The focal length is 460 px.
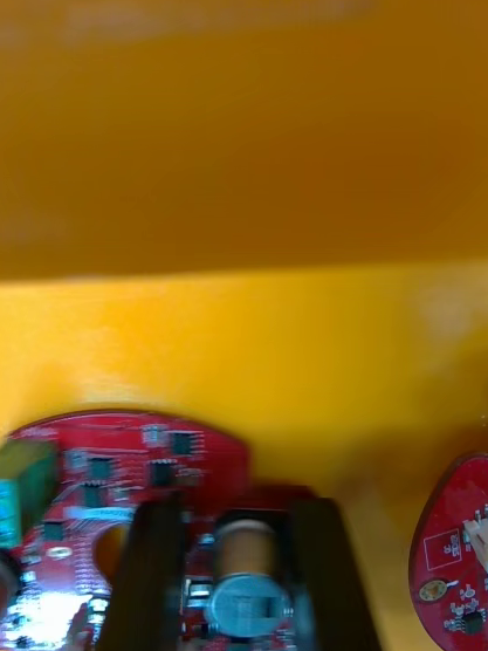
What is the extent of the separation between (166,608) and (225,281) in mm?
56

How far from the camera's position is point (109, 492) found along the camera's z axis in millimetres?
104

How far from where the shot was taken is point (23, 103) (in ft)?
0.258

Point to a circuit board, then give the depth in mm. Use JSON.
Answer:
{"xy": [111, 465], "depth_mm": 101}

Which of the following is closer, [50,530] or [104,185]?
[104,185]

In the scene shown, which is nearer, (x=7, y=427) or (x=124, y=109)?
(x=124, y=109)

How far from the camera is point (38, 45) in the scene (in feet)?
0.246

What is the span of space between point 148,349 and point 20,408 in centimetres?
3.3

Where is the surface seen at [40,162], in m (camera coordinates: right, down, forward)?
(-0.037, -0.030, 0.082)

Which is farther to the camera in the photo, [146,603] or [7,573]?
[7,573]

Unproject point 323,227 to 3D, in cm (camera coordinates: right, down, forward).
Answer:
(1.5, -1.8, 8.4)

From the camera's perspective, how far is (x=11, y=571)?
4.22 inches

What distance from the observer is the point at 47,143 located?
0.081 meters

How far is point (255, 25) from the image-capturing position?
73 millimetres

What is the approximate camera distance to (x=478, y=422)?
96 mm

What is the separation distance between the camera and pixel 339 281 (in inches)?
3.35

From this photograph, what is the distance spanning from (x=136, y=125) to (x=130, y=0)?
20 mm

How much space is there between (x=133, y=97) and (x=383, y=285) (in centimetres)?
5.6
